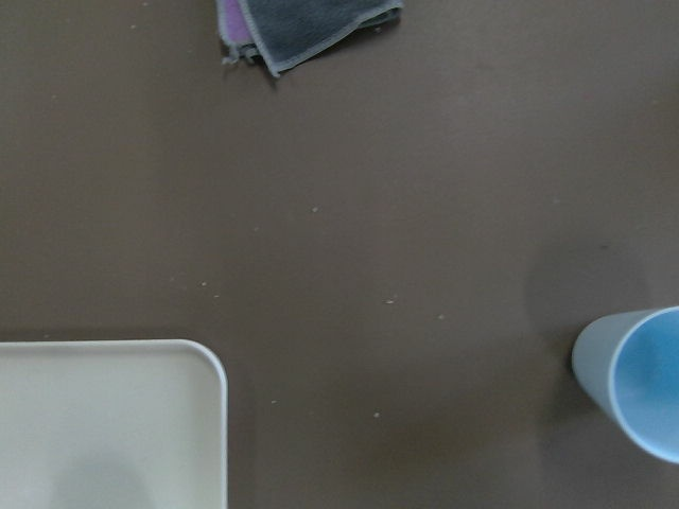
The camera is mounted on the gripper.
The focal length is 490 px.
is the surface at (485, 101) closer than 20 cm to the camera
nope
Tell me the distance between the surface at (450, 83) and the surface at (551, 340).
18.9 cm
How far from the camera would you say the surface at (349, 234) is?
34.4 cm
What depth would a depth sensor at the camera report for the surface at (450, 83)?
34.3 cm
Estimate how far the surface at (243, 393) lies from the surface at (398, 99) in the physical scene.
23.5 cm
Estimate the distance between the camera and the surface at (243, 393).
34.5 cm
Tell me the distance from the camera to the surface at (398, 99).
34.7 cm
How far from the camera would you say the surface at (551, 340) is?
32.5 cm
